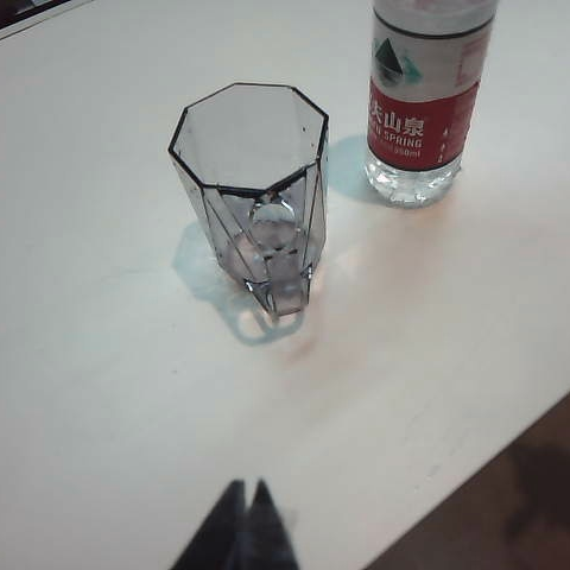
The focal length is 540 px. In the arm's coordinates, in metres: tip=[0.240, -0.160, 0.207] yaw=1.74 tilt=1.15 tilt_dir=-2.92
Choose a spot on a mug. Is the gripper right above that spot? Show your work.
Mug: at (253, 191)
Where the gripper would land: below the picture
Gap right in the picture ≈ -0.021 m
Gap up in the picture ≈ 0.155 m
Picture right, in the arm's axes = (cos(yaw), sin(yaw)) = (cos(1.74), sin(1.74)) = (-0.168, 0.986)
Picture up, in the arm's axes = (-sin(yaw), cos(yaw)) = (-0.986, -0.168)
Move = gap right · picture right + gap up · picture up = -0.021 · (-0.168, 0.986) + 0.155 · (-0.986, -0.168) = (-0.149, -0.047) m
New position = tip + move = (0.240, -0.160) + (-0.149, -0.047) = (0.091, -0.207) m
Length of the move = √((-0.149)² + (-0.047)²) = 0.156 m
Lined up (within 0.02 m)? 0.156 ≥ 0.02, so no
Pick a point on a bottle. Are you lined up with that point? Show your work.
Bottle: at (422, 100)
Where the gripper would land: below the picture
Gap right in the picture ≈ 0.064 m
Gap up in the picture ≈ 0.231 m
Picture right, in the arm's axes = (cos(yaw), sin(yaw)) = (cos(1.74), sin(1.74)) = (-0.168, 0.986)
Picture up, in the arm's axes = (-sin(yaw), cos(yaw)) = (-0.986, -0.168)
Move = gap right · picture right + gap up · picture up = 0.064 · (-0.168, 0.986) + 0.231 · (-0.986, -0.168) = (-0.239, 0.024) m
New position = tip + move = (0.240, -0.160) + (-0.239, 0.024) = (0.001, -0.136) m
Length of the move = √((-0.239)² + 0.024²) = 0.240 m
Lined up (within 0.02 m)? 0.240 ≥ 0.02, so no
